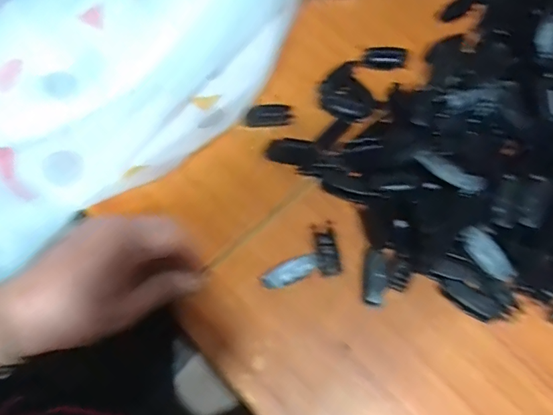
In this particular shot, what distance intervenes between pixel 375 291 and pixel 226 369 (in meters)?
0.134

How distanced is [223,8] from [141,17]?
0.264 ft

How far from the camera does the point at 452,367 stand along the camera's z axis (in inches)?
13.83

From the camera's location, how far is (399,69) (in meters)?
0.465

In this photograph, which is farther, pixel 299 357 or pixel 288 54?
pixel 288 54

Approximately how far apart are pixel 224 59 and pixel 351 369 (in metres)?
0.316

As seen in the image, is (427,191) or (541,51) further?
(541,51)

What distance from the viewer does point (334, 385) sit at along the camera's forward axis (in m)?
0.353

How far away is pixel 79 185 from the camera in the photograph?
0.408 metres

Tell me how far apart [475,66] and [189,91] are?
0.919 feet

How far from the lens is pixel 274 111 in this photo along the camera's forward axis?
439 mm

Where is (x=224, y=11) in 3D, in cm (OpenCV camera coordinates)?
(-5.1, -19.3, 44.9)

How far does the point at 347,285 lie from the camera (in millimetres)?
378

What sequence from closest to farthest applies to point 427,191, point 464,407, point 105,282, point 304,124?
1. point 105,282
2. point 464,407
3. point 427,191
4. point 304,124

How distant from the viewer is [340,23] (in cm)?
49.7

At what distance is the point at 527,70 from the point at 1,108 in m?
0.504

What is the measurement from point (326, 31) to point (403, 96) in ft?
0.383

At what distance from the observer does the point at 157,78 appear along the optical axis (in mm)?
426

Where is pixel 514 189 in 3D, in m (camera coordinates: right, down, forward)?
(0.202, -0.015, 0.385)

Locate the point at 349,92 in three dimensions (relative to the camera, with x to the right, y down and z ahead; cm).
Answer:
(7.3, -11.4, 45.1)

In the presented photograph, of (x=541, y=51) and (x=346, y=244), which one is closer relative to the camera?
(x=346, y=244)

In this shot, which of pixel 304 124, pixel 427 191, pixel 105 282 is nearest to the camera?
pixel 105 282

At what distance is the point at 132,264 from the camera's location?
0.952 ft
